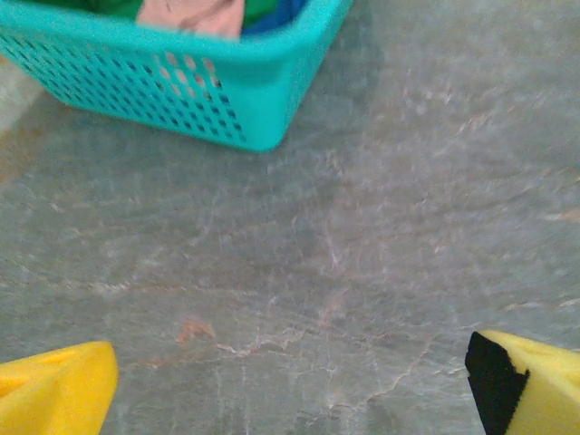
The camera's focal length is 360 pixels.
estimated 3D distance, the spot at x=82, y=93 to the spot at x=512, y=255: 30.2 cm
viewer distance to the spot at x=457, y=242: 20.9 cm
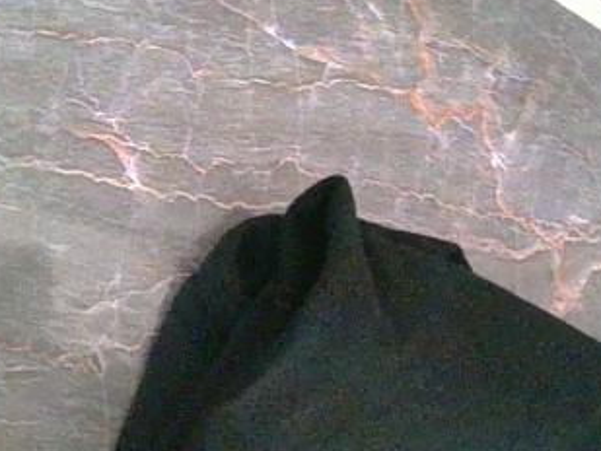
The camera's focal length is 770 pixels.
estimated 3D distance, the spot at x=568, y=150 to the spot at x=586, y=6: 4.5 cm
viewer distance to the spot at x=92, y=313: 18.3 cm
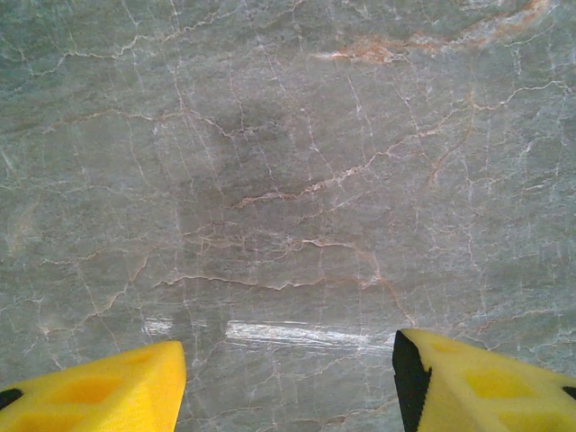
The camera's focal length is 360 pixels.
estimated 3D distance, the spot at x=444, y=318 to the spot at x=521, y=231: 5.6 cm
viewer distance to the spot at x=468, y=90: 15.1 cm
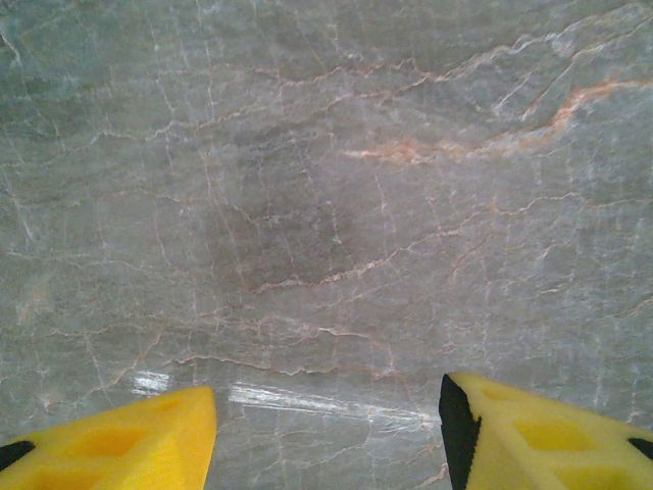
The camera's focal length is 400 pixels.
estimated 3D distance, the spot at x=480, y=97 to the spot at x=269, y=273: 11.6 cm
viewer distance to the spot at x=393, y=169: 17.0 cm
